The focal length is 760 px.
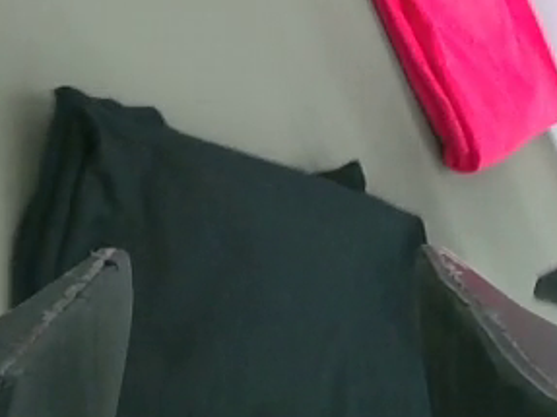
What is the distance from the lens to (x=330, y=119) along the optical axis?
44.6cm

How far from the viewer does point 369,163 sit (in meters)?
0.464

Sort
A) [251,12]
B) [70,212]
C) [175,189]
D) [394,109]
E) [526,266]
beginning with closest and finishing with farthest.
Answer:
[70,212] → [175,189] → [251,12] → [394,109] → [526,266]

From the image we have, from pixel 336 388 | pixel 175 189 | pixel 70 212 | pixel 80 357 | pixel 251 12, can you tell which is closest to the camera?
pixel 80 357

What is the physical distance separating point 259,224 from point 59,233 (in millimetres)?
105

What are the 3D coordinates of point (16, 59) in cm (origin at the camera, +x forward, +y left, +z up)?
(29.6, 10.4, 5.9)

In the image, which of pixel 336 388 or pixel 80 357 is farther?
pixel 336 388

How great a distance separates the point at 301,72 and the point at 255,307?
158 mm

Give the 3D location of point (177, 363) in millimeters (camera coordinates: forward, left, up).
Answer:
(295, 39, -59)

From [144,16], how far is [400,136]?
0.689ft

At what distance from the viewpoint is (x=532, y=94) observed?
602mm

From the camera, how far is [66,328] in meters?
0.104

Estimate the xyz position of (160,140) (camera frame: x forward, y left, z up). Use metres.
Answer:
(0.321, 0.050, 0.029)

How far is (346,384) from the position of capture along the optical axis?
368mm

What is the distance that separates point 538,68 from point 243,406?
44.0cm

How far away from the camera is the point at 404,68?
20.77 inches

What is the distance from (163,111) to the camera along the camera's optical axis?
13.75 inches

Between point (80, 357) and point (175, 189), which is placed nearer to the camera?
point (80, 357)

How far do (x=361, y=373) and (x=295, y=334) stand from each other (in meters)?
0.048

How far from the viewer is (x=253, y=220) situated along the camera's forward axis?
35.4cm

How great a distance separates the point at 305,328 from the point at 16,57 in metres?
0.176

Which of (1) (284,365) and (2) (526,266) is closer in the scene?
(1) (284,365)

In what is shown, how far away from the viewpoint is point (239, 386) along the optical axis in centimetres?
31.6
